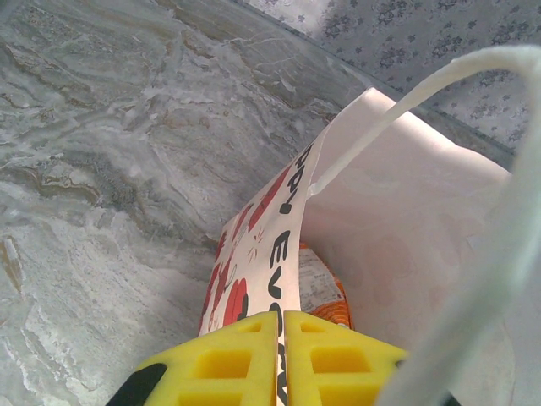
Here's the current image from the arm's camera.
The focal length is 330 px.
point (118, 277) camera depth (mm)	322
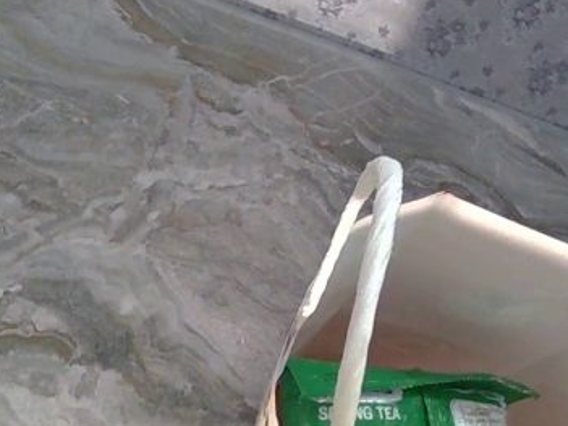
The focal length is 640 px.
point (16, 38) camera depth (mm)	541
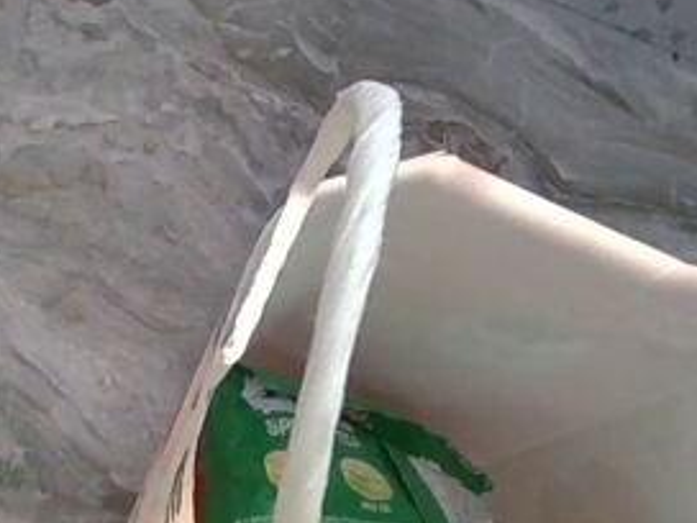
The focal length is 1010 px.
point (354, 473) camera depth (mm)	265
